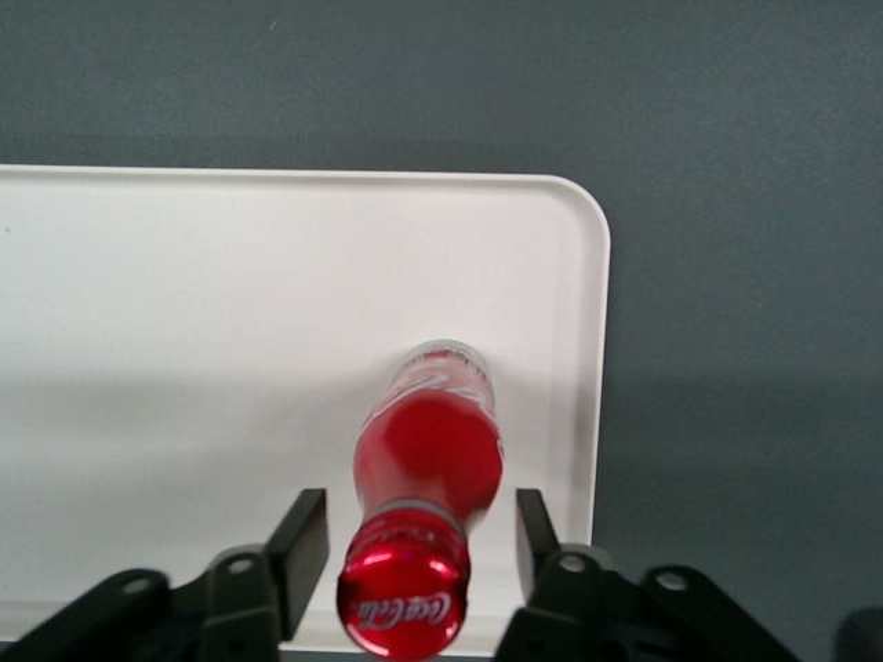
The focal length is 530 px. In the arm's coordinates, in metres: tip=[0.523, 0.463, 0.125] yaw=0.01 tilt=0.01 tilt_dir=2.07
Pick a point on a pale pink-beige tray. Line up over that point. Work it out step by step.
Pale pink-beige tray: pixel (166, 346)
Going straight down, the gripper lands at: (414, 514)
Offset right in the image: about -0.147 m
Offset up in the image: about 0.032 m
Image right, in the arm's axes = (cos(yaw), sin(yaw)) = (cos(0.01), sin(0.01)) = (1.000, 0.010)
Image up, in the arm's axes = (-sin(yaw), cos(yaw)) = (-0.010, 1.000)
Move = offset right * image right + offset up * image up = -0.147 * (1.000, 0.010) + 0.032 * (-0.010, 1.000) = (-0.147, 0.031) m
Goal = tip + move = (0.523, 0.463) + (-0.147, 0.031) = (0.376, 0.494) m
Length of the move = sqrt((-0.147)^2 + 0.031^2) = 0.150 m
Lined up before the move (within 0.02 m)? 0.150 >= 0.02, so no
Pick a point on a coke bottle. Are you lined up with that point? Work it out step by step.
Coke bottle: pixel (429, 455)
Going straight down, the gripper lands at: (414, 514)
Offset right in the image: about 0.005 m
Offset up in the image: about 0.019 m
Image right, in the arm's axes = (cos(yaw), sin(yaw)) = (cos(0.01), sin(0.01)) = (1.000, 0.010)
Image up, in the arm's axes = (-sin(yaw), cos(yaw)) = (-0.010, 1.000)
Move = offset right * image right + offset up * image up = 0.005 * (1.000, 0.010) + 0.019 * (-0.010, 1.000) = (0.005, 0.019) m
Goal = tip + move = (0.523, 0.463) + (0.005, 0.019) = (0.528, 0.482) m
Length of the move = sqrt(0.005^2 + 0.019^2) = 0.01965 m
Lined up (within 0.02 m)? 0.01965 < 0.02, so yes
